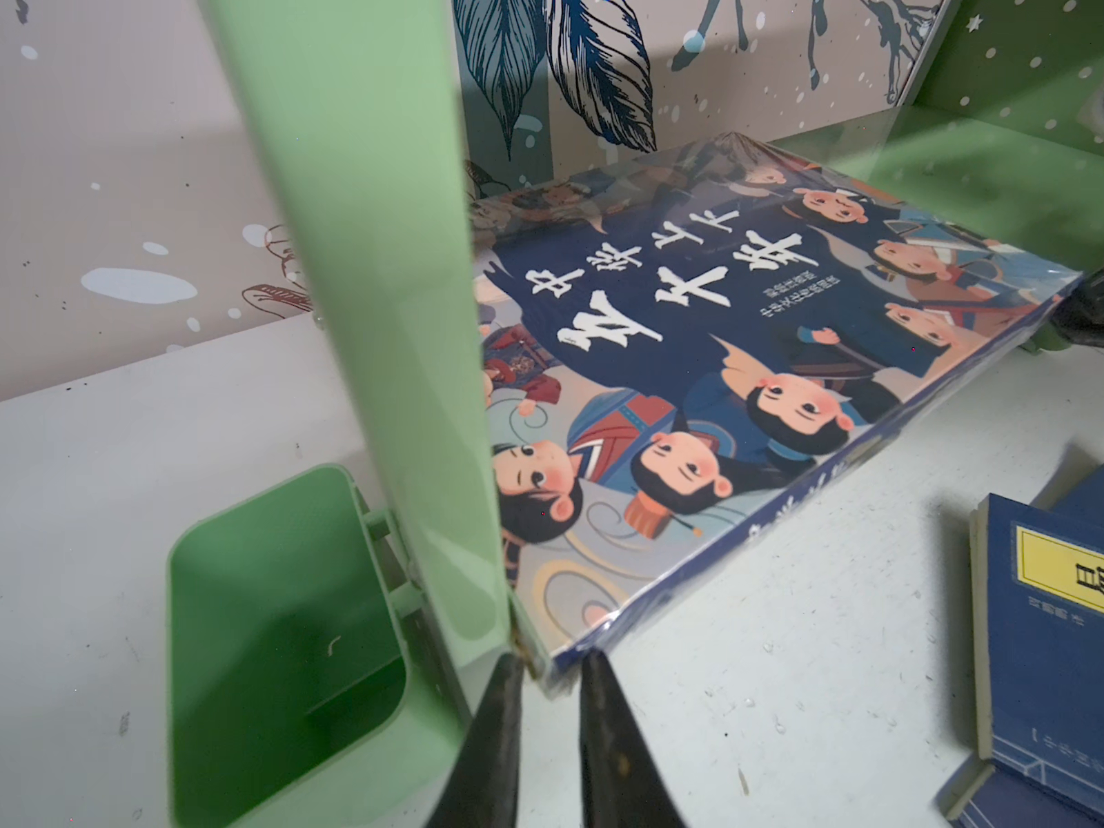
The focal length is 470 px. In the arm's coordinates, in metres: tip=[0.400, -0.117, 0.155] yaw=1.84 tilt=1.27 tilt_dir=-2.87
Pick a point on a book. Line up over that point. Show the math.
Book: pixel (727, 312)
Going straight down, the gripper lands at: (544, 673)
Offset right in the image ≈ 0.064 m
Offset up in the image ≈ 0.103 m
Image right, in the arm's axes = (cos(yaw), sin(yaw)) = (cos(1.84), sin(1.84)) = (-0.266, 0.964)
Image up, in the arm's axes = (-sin(yaw), cos(yaw)) = (-0.964, -0.266)
Move = offset right × image right + offset up × image up = 0.064 × (-0.266, 0.964) + 0.103 × (-0.964, -0.266) = (-0.116, 0.034) m
Target = tip + move = (0.400, -0.117) + (-0.116, 0.034) = (0.284, -0.083) m
Distance to move = √((-0.116)² + 0.034²) = 0.121 m
Lined up before the move (within 0.02 m)? 0.121 ≥ 0.02, so no
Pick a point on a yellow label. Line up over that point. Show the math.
Yellow label: pixel (1054, 562)
Going straight down, the gripper lands at: (544, 673)
Offset right in the image ≈ 0.259 m
Offset up in the image ≈ 0.083 m
Image right, in the arm's axes = (cos(yaw), sin(yaw)) = (cos(1.84), sin(1.84)) = (-0.266, 0.964)
Image up, in the arm's axes = (-sin(yaw), cos(yaw)) = (-0.964, -0.266)
Move = offset right × image right + offset up × image up = 0.259 × (-0.266, 0.964) + 0.083 × (-0.964, -0.266) = (-0.149, 0.228) m
Target = tip + move = (0.400, -0.117) + (-0.149, 0.228) = (0.251, 0.111) m
Distance to move = √((-0.149)² + 0.228²) = 0.272 m
Lined up before the move (within 0.02 m)? 0.272 ≥ 0.02, so no
